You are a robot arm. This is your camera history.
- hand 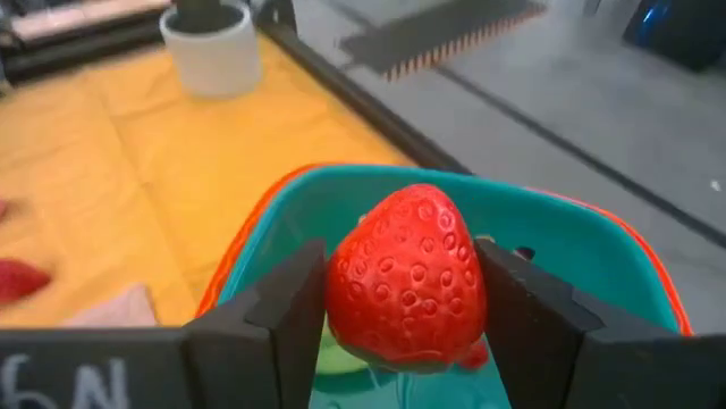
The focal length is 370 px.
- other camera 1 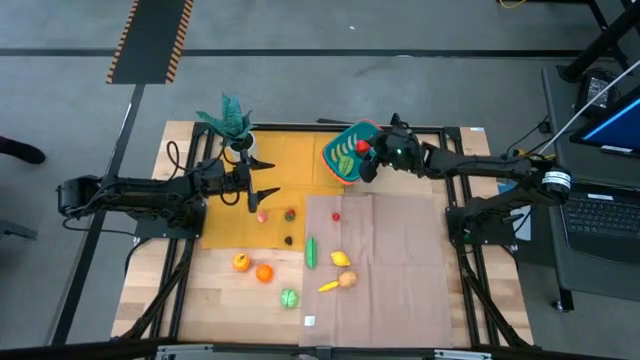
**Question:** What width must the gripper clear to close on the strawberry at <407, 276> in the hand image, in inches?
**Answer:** 1.5

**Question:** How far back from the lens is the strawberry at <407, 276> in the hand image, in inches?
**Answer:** 3.5

